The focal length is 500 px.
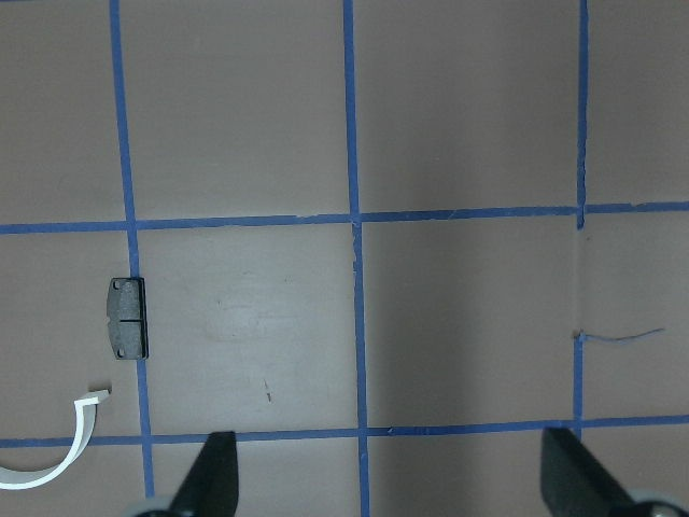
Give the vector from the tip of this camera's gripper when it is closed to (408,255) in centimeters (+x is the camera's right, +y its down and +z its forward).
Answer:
(5.4, -6.3, 37.9)

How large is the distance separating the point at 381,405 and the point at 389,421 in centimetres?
2.1

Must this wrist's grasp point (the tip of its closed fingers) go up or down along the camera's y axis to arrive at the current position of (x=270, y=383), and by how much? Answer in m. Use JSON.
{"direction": "down", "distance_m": 0.079}

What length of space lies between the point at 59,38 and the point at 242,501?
1.755 feet

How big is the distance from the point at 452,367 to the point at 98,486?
1.377ft

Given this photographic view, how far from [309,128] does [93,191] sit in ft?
0.782

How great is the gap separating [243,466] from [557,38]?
1.880 ft

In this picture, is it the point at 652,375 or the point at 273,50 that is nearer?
the point at 273,50

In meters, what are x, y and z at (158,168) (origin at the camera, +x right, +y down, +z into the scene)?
(-0.199, -0.097, 0.527)

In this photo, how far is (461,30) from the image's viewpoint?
0.517m

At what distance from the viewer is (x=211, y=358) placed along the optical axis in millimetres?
548

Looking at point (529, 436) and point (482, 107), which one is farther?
point (529, 436)

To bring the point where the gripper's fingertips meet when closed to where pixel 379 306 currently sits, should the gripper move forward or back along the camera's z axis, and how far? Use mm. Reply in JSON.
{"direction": "forward", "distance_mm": 384}

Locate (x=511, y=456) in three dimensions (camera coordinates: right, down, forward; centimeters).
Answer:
(18.6, 22.1, 56.3)

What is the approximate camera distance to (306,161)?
0.528 m

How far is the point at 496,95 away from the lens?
20.63 inches

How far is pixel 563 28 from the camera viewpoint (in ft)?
1.700

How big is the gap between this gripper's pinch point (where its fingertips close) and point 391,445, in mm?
429

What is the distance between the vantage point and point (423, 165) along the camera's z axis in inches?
20.87

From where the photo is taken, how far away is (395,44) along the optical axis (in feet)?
1.697

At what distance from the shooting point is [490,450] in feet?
1.846

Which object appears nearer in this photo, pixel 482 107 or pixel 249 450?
pixel 482 107

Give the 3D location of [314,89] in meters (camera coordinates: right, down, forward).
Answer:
(-0.034, -0.178, 0.521)

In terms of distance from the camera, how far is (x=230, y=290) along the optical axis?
0.541 m

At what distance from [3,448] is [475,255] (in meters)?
0.565
